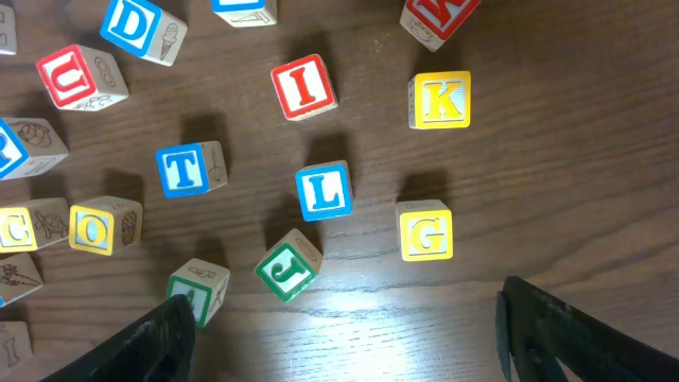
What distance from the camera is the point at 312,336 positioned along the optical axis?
0.26m

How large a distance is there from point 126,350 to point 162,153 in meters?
0.16

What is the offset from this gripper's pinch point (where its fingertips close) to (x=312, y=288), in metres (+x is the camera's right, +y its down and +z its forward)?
(-0.017, 0.036, 0.154)

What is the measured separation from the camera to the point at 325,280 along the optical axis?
24.6 centimetres

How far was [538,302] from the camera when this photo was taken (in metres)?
0.08

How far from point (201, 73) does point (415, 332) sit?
0.23 meters

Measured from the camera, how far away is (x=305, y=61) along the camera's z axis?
192 millimetres

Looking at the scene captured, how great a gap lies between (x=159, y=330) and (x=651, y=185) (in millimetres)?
281

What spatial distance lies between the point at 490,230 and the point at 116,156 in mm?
265

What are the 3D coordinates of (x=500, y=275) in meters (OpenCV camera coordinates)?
(0.113, 0.059, 0.235)

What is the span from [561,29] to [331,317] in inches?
9.47

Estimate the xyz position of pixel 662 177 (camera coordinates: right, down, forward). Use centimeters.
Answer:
(20.6, -0.7, 21.6)

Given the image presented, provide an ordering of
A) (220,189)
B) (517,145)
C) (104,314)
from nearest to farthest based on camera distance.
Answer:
(517,145)
(220,189)
(104,314)

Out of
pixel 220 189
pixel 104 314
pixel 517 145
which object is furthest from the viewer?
pixel 104 314

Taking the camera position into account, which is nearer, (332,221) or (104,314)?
(332,221)

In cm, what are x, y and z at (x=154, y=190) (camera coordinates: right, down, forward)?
(-13.0, 0.1, 24.5)

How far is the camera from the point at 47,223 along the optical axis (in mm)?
234

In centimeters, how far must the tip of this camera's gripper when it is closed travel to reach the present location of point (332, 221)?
14.4

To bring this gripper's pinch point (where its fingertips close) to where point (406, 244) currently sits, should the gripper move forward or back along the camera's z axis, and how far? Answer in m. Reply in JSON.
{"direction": "forward", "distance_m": 0.111}

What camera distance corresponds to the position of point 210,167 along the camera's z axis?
0.21 m

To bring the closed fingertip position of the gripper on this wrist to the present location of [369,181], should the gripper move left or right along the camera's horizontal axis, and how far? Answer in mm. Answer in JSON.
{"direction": "right", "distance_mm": 23}

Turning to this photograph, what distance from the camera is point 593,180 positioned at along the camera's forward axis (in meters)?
0.22

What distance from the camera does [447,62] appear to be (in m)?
0.21

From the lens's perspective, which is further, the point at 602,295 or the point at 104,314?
the point at 104,314

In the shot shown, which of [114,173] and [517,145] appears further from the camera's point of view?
[114,173]

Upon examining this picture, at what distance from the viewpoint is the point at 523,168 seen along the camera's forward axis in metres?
0.22

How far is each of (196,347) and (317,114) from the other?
0.20m
